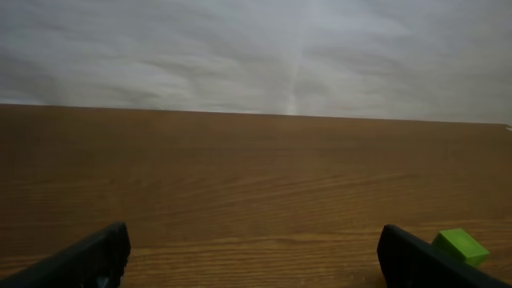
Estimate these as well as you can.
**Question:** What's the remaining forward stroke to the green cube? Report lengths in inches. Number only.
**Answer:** 4

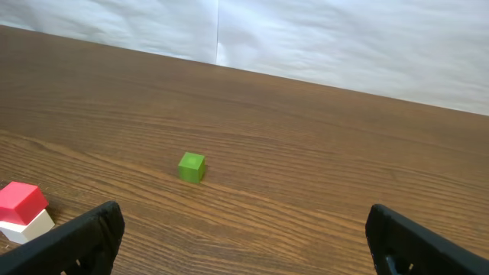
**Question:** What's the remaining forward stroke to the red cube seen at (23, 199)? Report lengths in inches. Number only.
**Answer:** 4

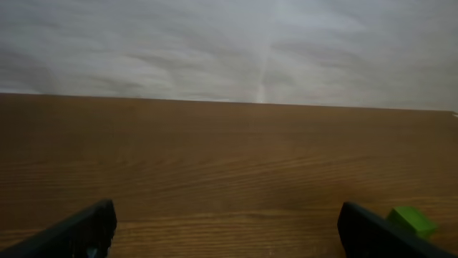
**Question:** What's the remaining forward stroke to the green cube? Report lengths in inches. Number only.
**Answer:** 6

